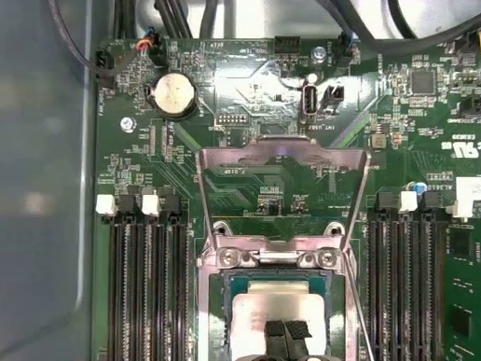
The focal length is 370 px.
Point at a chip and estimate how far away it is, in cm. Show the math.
Location: (422, 79)
Endpoints: (411, 82), (434, 82)
Apparent size = 434 − 411 = 23 px
Actual size ≈ 1.2 cm
Depth = focal length × actual size ÷ apparent size = 370 × 1.2 ÷ 23 = 19.3 cm
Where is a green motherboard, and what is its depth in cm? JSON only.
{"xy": [455, 131], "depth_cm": 18.3}
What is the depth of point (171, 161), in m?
0.183
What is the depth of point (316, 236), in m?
0.180
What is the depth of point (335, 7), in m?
0.145
